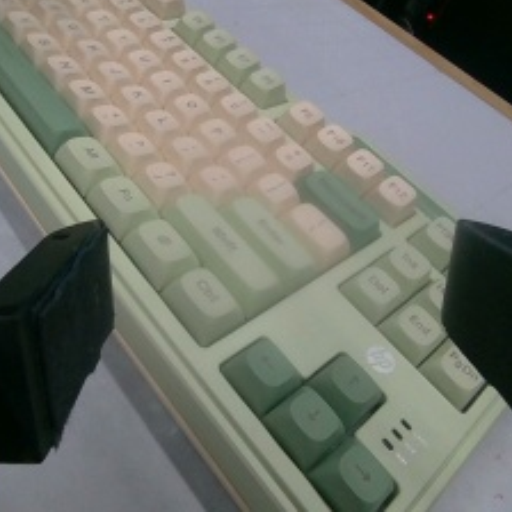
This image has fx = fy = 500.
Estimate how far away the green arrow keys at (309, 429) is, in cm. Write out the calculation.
Real span ≈ 1.7 cm
Endpoints: (285, 401), (328, 452)
Span in the image = √((328 − 285)² + (452 − 401)²) = 67 px
Depth = focal length × real span ÷ span in the image = 500 × 1.7 ÷ 67 = 12.7 cm
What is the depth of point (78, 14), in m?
0.250
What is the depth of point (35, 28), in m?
0.226
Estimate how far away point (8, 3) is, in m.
0.234
